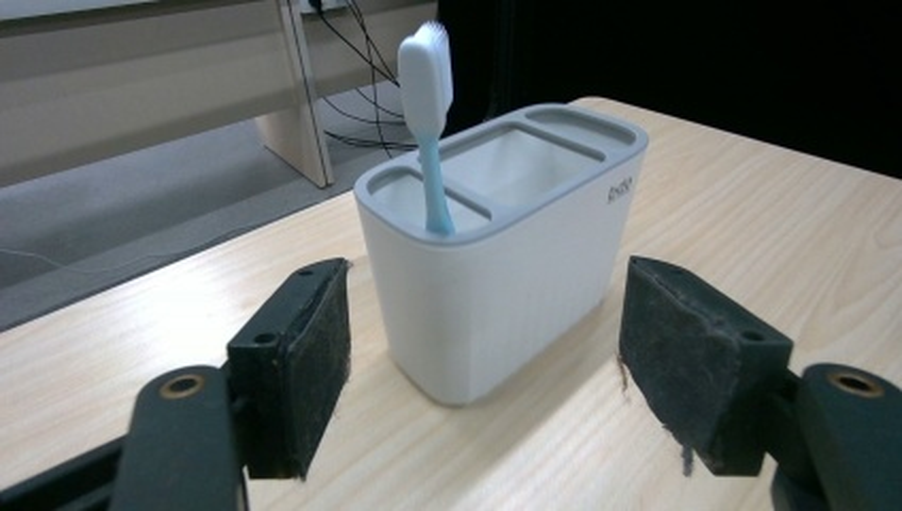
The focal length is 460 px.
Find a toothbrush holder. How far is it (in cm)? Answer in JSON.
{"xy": [500, 239], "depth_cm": 18.2}
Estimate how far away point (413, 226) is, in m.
0.180
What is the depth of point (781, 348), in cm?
6.6
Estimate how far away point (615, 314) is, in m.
0.294
